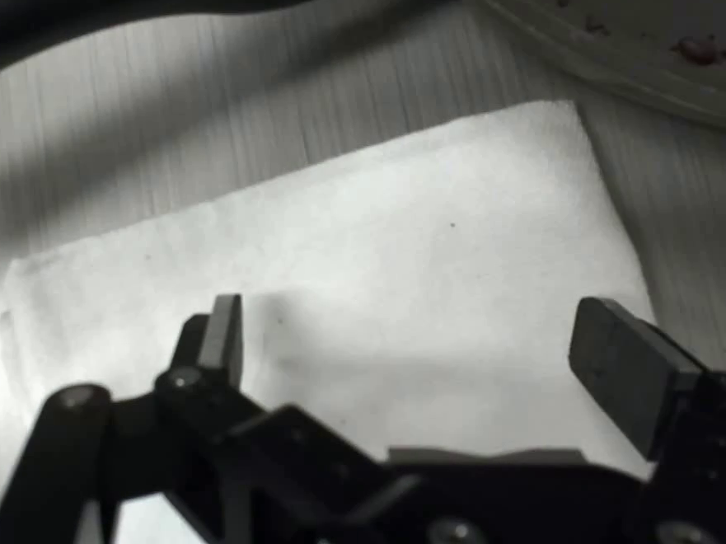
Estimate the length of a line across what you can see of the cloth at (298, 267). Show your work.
True size ≈ 18.2 cm
Edges: (51, 251), (646, 291)
Size in the image = √((646 - 51)² + (291 - 251)²) = 596 px
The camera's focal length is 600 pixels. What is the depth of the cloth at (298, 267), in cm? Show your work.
Distance = focal length × true size / size in the image = 600 × 18.2 / 596 = 18.3 cm
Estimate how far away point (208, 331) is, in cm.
13.9
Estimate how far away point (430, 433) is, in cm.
17.8
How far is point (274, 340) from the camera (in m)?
0.18
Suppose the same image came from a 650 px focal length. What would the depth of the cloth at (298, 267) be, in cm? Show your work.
Distance = focal length × true size / size in the image = 650 × 18.2 / 596 = 19.8 cm
